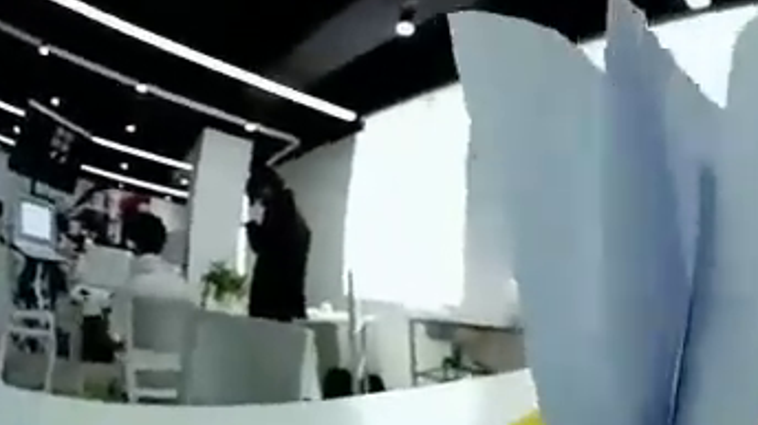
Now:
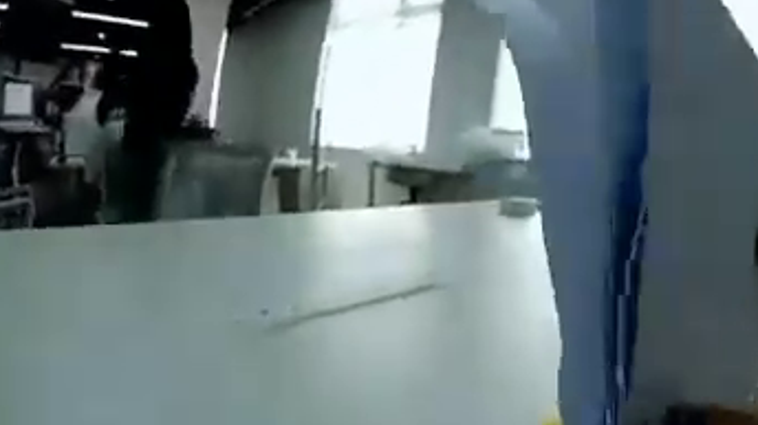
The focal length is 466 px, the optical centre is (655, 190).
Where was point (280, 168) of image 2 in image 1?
[316, 322]
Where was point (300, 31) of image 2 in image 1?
[324, 182]
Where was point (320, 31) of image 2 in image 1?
[344, 183]
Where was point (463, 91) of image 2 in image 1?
[495, 243]
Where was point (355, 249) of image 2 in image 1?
out of view
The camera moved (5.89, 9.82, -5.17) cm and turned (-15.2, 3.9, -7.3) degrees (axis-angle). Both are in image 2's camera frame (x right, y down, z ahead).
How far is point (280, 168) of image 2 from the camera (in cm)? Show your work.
In image 1: (316, 322)
Lens distortion: too large to triangulate
Depth: about 237.5 cm
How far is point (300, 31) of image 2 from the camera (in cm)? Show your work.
In image 1: (324, 182)
Lens distortion: too large to triangulate
Depth: about 375.9 cm
